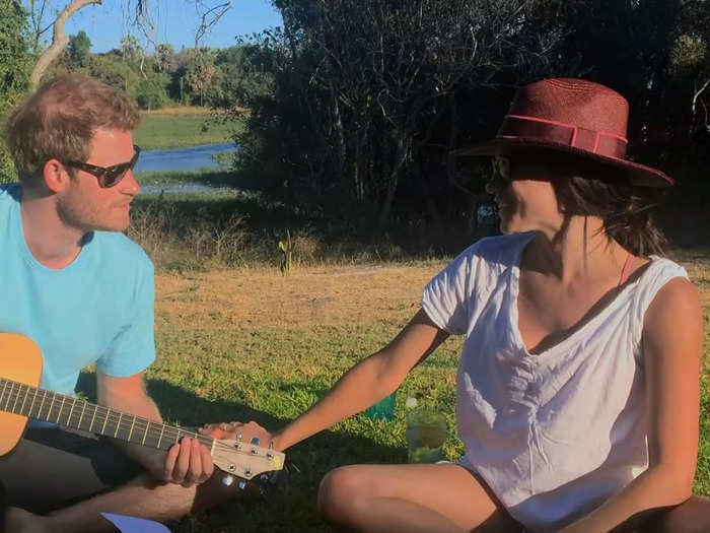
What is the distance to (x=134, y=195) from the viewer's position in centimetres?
221

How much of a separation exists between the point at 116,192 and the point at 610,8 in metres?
9.77

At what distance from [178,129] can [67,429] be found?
9.09 meters

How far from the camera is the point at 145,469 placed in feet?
7.48

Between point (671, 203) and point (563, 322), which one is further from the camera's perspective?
point (671, 203)

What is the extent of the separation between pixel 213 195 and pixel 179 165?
2.90 meters

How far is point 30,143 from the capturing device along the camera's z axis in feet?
6.75

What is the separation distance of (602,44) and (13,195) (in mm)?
9773

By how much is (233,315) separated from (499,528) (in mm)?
3510

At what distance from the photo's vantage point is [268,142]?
38.7 ft

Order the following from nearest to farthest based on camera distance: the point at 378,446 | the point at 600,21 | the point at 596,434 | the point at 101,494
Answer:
1. the point at 596,434
2. the point at 101,494
3. the point at 378,446
4. the point at 600,21

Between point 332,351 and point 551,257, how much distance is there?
107 inches

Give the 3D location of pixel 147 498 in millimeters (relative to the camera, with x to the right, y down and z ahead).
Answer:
(-580, 649, 2311)

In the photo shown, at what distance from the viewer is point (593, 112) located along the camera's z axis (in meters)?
1.95

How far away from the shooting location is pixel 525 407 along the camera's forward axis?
1992 millimetres

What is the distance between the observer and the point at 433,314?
218 centimetres

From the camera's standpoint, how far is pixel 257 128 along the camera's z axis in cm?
1179

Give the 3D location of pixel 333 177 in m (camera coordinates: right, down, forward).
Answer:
(-0.31, -1.25, 11.57)

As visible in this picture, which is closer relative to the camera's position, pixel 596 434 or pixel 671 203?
pixel 596 434

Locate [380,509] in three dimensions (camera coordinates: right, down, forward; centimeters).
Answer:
(6, 58, 197)

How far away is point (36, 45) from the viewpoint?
6.58 metres

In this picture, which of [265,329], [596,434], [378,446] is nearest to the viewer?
[596,434]
